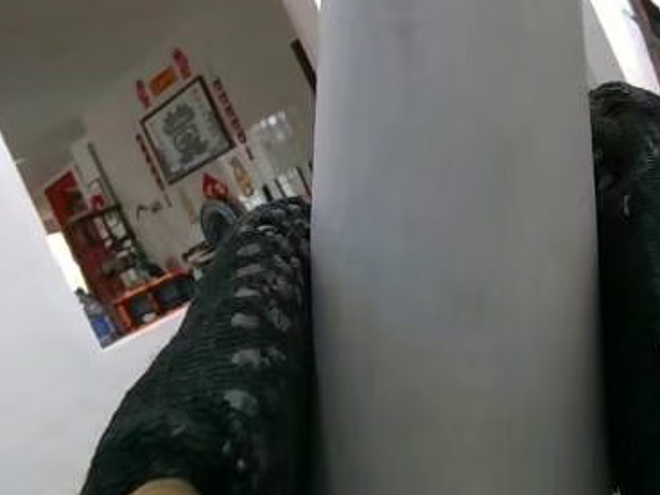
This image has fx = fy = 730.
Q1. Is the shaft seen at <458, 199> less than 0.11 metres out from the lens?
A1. yes

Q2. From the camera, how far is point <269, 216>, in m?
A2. 0.082 metres

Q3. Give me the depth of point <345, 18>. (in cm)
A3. 7.4 centimetres

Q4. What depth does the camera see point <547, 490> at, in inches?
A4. 2.7 inches

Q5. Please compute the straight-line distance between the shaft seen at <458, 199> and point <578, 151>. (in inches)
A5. 0.5 inches

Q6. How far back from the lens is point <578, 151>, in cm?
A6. 6.9 centimetres

